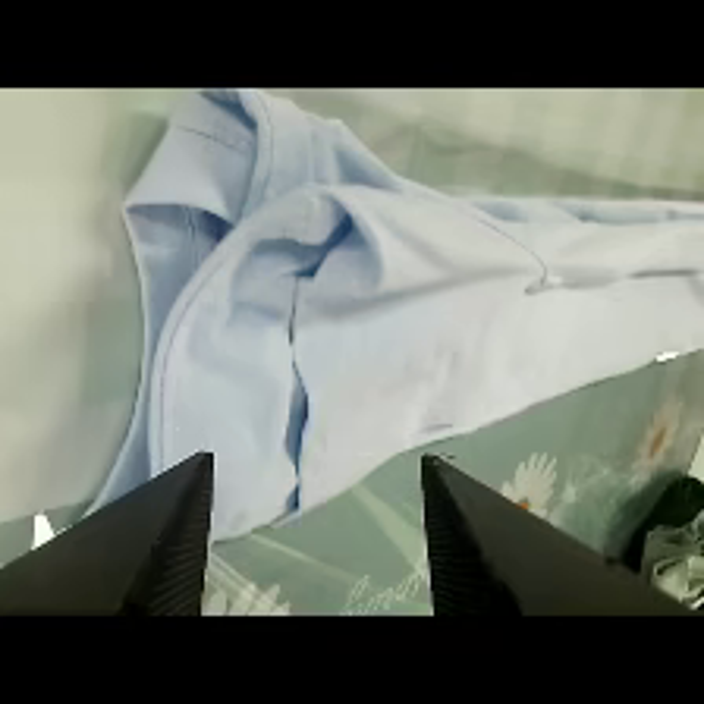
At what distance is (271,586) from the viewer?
38.9 cm

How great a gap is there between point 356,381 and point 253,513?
81 mm

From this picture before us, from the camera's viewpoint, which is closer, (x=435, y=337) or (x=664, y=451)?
(x=435, y=337)

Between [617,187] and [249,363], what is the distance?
0.328 metres

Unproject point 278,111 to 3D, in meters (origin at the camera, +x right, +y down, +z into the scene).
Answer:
(-0.019, -0.094, 0.281)

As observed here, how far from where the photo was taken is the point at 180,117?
0.838 ft

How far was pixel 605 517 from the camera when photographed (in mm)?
767

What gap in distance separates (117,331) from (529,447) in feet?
1.250

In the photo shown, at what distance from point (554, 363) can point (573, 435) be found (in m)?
0.115

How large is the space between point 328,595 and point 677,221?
40.0 cm

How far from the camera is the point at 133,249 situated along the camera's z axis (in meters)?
0.261

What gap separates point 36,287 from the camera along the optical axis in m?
0.241

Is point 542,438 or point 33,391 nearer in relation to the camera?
point 33,391

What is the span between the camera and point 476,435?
1.628 ft

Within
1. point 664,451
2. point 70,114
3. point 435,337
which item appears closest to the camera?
point 70,114

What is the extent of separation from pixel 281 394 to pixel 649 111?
1.141 feet

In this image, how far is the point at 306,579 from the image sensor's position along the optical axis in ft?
1.349

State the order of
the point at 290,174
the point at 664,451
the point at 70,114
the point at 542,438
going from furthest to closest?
the point at 664,451 → the point at 542,438 → the point at 290,174 → the point at 70,114

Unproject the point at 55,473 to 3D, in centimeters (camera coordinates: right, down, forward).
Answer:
(-9.8, 3.9, 27.0)

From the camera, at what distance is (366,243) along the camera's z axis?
0.325 meters

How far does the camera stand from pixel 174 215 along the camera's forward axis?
268 millimetres

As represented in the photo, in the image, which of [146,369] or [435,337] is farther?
[435,337]

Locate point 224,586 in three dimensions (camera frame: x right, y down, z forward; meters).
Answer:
(-0.050, 0.106, 0.362)
